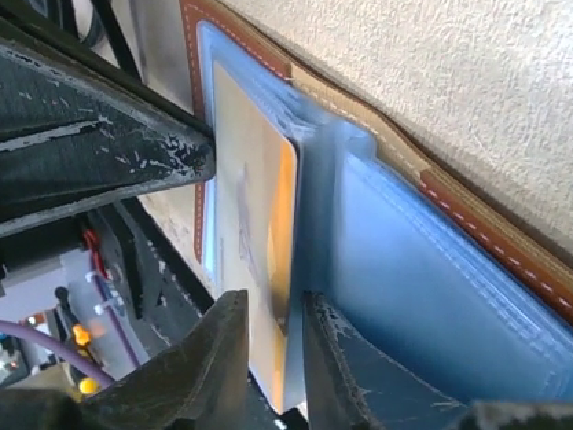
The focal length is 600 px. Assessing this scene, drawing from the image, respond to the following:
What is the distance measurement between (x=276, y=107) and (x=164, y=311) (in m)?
0.23

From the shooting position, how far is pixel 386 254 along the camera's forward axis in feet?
0.39

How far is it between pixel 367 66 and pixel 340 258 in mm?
43

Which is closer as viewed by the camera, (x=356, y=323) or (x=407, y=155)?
(x=407, y=155)

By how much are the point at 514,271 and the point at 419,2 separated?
4.6 cm

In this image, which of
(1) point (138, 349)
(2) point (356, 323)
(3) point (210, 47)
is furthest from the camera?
(1) point (138, 349)

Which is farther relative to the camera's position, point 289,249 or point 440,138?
point 289,249

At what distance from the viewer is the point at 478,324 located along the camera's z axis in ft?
0.33

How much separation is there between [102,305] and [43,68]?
1.173 ft

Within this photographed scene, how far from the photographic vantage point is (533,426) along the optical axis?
3.3cm

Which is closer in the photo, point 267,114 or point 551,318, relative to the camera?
point 551,318

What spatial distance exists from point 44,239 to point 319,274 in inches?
11.64

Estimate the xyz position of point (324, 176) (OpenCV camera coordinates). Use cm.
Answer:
(0.8, -0.8, 12.9)

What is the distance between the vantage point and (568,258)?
9.0 centimetres

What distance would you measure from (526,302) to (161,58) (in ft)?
0.52

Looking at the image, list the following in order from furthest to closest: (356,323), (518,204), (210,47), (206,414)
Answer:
(210,47), (356,323), (518,204), (206,414)

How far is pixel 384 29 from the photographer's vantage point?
10.6cm

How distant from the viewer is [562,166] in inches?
3.35

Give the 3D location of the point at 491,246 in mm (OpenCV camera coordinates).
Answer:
(33, 5, 96)

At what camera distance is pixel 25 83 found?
0.16m

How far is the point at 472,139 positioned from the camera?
9.8 cm

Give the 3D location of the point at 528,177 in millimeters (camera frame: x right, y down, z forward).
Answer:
(37, -6, 91)

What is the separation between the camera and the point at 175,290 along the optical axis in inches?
11.93
